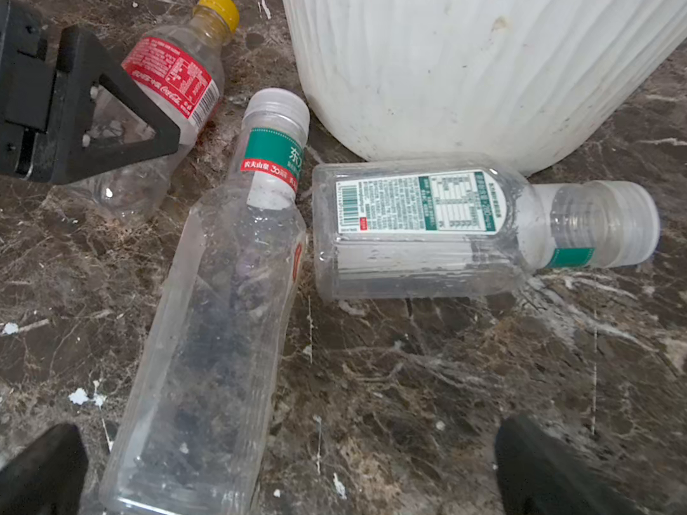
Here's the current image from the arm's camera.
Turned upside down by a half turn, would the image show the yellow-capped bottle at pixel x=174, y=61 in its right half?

yes

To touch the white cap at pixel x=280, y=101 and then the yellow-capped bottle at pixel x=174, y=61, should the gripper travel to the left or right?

left

